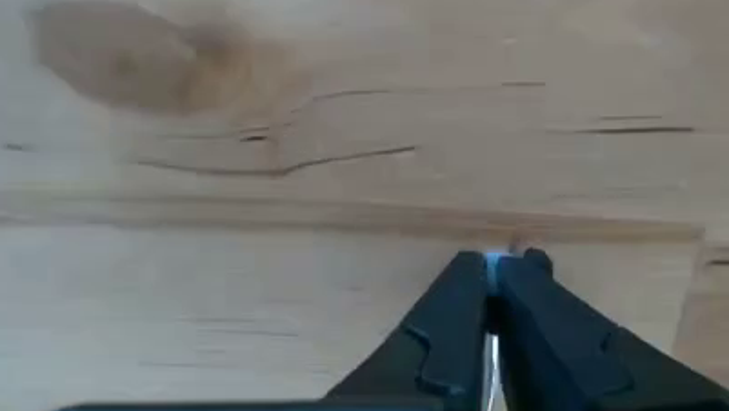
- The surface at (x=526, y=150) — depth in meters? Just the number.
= 0.091
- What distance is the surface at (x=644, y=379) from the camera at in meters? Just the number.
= 0.060
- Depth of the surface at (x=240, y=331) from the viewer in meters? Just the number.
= 0.109
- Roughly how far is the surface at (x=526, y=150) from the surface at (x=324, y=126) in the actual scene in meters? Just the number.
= 0.032
